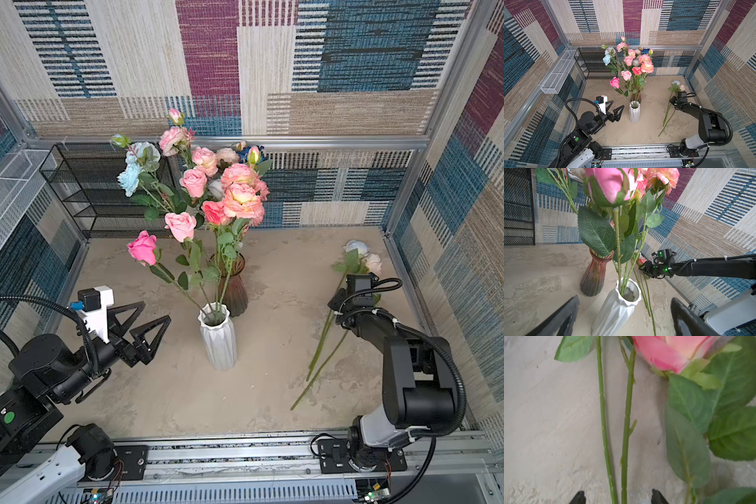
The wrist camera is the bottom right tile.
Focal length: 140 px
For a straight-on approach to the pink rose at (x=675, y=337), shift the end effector 4 cm right and 9 cm up.
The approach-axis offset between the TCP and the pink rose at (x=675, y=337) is 5 cm.
